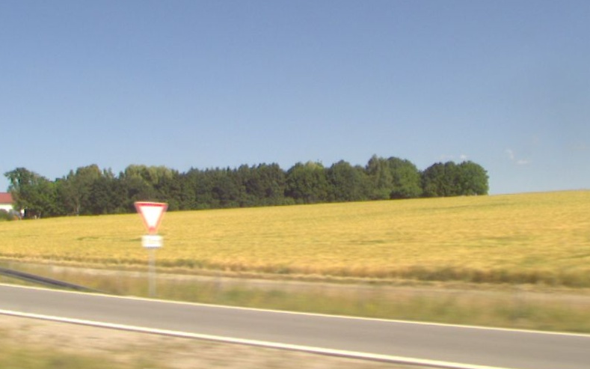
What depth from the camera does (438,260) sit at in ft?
126

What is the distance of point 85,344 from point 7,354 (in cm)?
141

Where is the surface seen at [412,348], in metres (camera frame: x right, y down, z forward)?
(1.77, 2.39, 11.08)

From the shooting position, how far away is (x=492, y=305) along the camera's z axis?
71.6 ft

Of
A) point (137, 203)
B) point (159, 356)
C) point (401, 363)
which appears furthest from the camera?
point (137, 203)

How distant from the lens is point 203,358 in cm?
1018

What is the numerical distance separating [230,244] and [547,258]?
106 ft

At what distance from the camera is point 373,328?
14.2 m

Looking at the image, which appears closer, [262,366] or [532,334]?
[262,366]

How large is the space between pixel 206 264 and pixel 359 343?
3762 cm

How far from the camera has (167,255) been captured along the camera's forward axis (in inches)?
2136

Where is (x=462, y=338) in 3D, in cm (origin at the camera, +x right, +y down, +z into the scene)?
(287, 255, 1261)

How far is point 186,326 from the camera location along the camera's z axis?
13.7 metres

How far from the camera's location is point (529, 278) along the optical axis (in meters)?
32.3

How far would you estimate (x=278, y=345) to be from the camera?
11176 millimetres

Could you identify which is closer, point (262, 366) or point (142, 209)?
point (262, 366)

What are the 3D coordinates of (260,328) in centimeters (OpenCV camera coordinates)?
(-67, 262, 1380)

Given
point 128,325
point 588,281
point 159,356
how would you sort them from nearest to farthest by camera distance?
point 159,356 → point 128,325 → point 588,281

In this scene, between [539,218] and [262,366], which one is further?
[539,218]

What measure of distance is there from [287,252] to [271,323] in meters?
35.2

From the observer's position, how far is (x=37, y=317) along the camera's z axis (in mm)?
14730

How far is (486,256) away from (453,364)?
31304 millimetres

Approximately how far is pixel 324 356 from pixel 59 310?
341 inches
